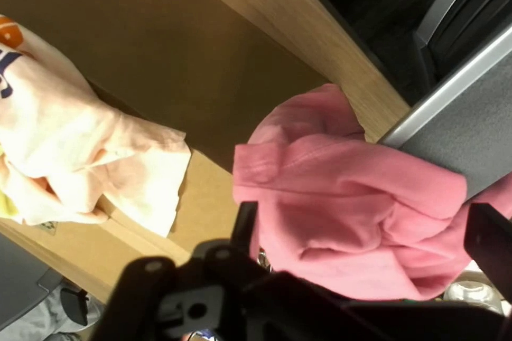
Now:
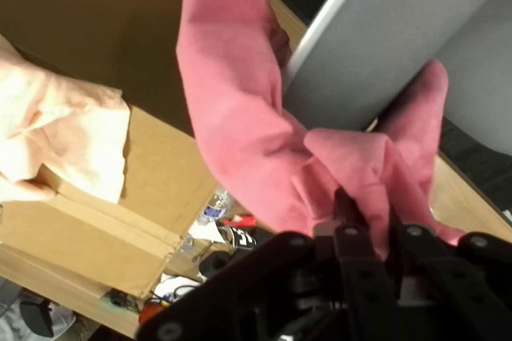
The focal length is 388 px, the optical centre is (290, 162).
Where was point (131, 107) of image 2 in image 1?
[193, 151]
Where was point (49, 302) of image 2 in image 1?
[87, 293]
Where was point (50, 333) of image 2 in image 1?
[84, 321]
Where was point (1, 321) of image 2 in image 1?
[42, 304]
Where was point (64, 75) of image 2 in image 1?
[132, 116]
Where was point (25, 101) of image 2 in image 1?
[92, 139]
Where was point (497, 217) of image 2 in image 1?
out of view
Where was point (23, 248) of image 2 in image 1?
[71, 259]
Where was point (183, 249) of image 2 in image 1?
hidden
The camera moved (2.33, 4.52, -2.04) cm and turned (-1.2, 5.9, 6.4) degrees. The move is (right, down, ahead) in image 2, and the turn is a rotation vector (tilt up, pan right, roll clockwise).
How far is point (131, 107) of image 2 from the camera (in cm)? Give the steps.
In image 1: (193, 151)
Lens distortion: small
Corrected for the turn = (193, 151) rotated by (1.2, -5.9, -6.4) degrees = (148, 156)
Parallax in y = 156 - 107 = 49 px
Pixels from centre = 156 - 162 = -6 px
Depth = (focal length * move down - pixels from centre * move ahead) / parallax = (388 * 4.52 - (-6) * (-2.04)) / 49 = (1753.76 - 12.24) / 49 = 1741.52 / 49 = 35.5 cm
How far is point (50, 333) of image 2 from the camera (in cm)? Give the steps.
In image 1: (84, 321)
Lens distortion: small
Corrected for the turn = (84, 321) rotated by (1.2, -5.9, -6.4) degrees = (52, 346)
Parallax in y = 346 - 333 = 13 px
Pixels from centre = 346 - 162 = 184 px
Depth = (focal length * move down - pixels from centre * move ahead) / parallax = (388 * 4.52 - 184 * (-2.04)) / 13 = (1753.76 - (-375.36)) / 13 = 2129.12 / 13 = 163.8 cm
